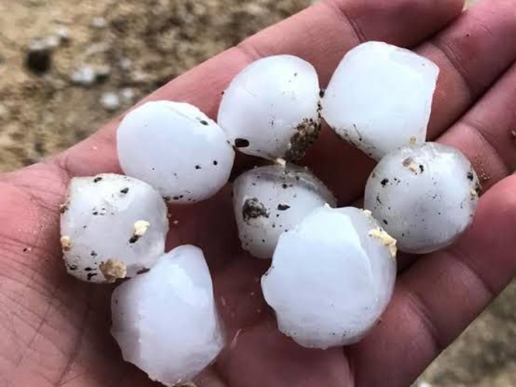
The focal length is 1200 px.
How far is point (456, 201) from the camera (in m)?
0.261
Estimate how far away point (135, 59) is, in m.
0.342
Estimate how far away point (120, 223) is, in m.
0.256
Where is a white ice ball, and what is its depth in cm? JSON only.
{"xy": [331, 277], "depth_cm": 25.3}
